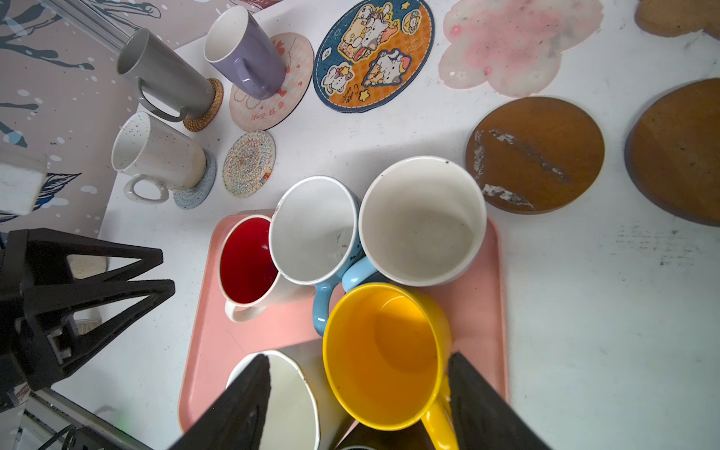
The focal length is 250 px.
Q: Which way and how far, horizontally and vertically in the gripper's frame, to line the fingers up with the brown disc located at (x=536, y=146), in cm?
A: The in-plane displacement from the gripper axis to the brown disc located at (x=536, y=146) amounts to 16.5 cm to the right and 4.2 cm up.
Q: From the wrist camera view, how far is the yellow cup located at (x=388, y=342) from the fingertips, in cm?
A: I estimate 16.7 cm.
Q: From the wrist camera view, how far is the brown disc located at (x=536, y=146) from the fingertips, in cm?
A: I estimate 24.8 cm.
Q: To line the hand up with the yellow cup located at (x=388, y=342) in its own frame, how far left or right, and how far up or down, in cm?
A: Move 2.9 cm to the right and 12.2 cm down.
